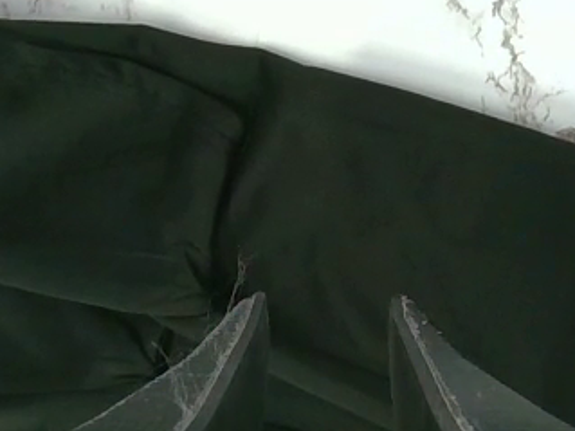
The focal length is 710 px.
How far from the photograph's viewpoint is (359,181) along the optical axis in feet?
0.770

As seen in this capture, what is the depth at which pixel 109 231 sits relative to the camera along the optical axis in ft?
0.873

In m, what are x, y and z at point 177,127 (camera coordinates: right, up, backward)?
(-0.039, 0.031, -0.255)

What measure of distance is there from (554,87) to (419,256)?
0.068 metres

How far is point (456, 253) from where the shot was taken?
8.80 inches

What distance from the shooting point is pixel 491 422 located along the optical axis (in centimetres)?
8.2

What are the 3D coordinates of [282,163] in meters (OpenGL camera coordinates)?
(-0.002, 0.018, -0.244)

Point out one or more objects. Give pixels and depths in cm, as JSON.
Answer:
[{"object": "black cloth", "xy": [483, 237], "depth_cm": 22.0}]

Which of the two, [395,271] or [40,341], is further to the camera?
[40,341]

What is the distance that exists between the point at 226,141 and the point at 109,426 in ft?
0.565

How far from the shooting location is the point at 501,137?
213 millimetres

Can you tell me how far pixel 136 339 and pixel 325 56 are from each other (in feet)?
0.419

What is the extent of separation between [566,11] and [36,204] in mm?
200

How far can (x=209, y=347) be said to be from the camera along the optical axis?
0.117 metres

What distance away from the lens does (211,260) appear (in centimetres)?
25.0

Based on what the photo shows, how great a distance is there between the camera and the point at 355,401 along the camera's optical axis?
237 millimetres

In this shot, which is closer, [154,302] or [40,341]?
[154,302]

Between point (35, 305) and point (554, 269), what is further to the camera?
point (35, 305)
